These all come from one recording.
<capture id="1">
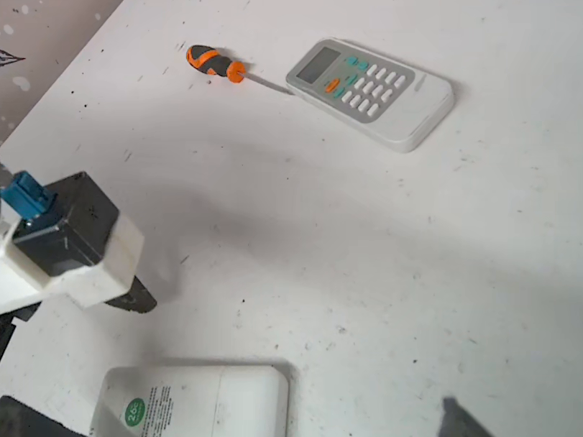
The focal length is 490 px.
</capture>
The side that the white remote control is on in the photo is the right.
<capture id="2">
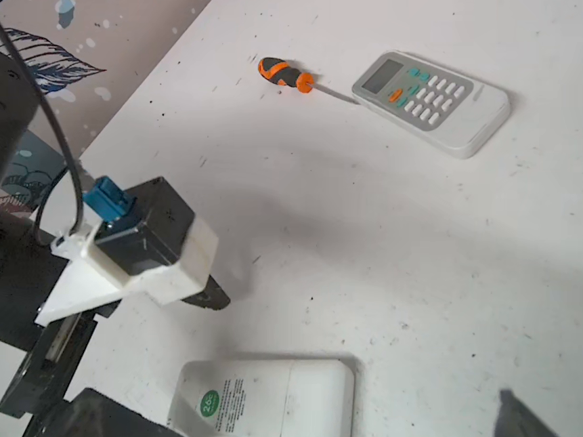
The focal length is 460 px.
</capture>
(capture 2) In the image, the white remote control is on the right.
